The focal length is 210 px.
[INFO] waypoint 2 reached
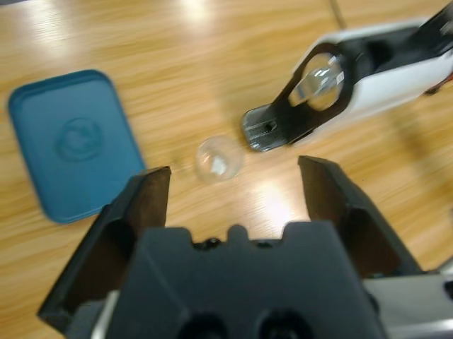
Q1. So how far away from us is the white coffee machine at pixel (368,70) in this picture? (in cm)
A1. roughly 23.7 cm

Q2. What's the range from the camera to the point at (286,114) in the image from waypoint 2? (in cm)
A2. roughly 37.1 cm

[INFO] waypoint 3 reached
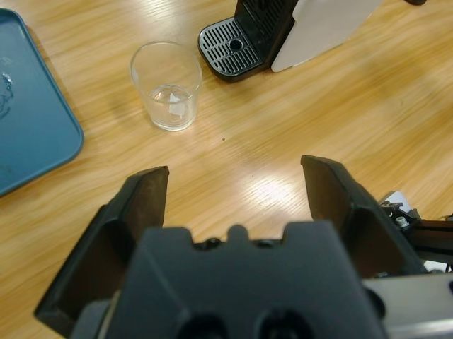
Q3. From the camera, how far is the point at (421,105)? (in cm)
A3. roughly 40.0 cm

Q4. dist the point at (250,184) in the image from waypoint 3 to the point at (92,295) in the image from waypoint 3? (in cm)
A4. roughly 25.4 cm

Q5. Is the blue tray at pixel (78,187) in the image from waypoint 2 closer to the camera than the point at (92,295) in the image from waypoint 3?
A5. no

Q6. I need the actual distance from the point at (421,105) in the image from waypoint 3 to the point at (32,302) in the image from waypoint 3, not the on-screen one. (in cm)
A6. roughly 68.4 cm

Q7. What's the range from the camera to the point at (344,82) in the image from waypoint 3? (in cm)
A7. roughly 36.8 cm

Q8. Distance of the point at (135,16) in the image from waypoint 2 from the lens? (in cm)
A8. roughly 39.4 cm

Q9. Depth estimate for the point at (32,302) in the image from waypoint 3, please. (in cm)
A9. roughly 23.2 cm

